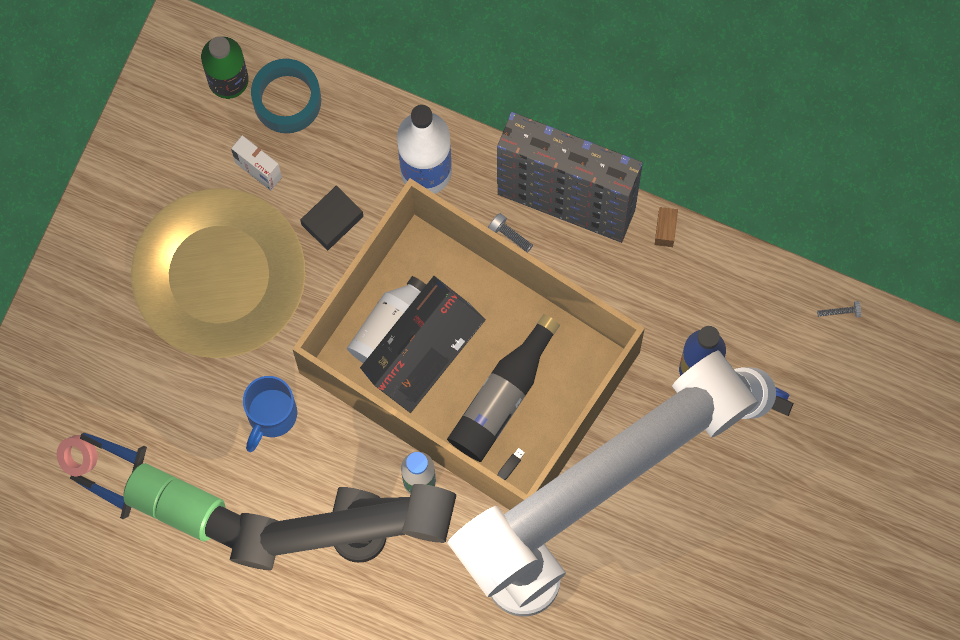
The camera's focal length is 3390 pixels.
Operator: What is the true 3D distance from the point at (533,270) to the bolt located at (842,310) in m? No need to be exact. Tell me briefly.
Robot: Looks like 0.5 m.
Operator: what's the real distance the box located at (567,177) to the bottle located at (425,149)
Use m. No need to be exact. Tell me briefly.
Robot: Close to 0.2 m.
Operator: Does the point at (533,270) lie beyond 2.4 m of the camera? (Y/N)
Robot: Y
